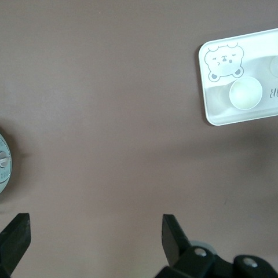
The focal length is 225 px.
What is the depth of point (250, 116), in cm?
60.5
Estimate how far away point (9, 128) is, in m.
0.632
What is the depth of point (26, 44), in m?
0.599
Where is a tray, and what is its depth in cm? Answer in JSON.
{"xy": [247, 117], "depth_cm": 60.6}
